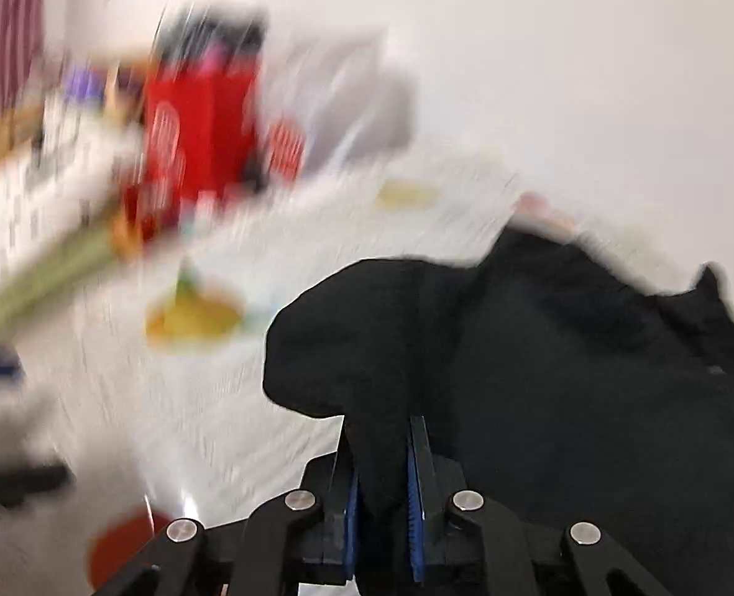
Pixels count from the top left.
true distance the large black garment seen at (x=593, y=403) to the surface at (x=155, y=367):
0.249 metres
